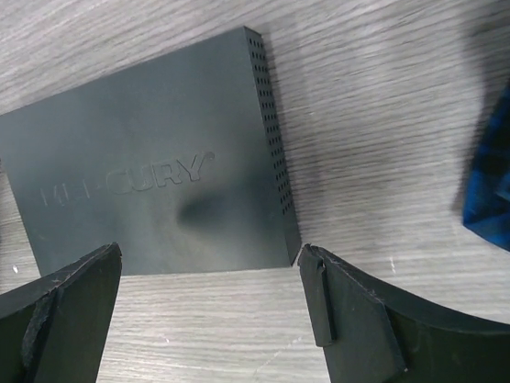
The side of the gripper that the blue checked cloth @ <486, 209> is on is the right.
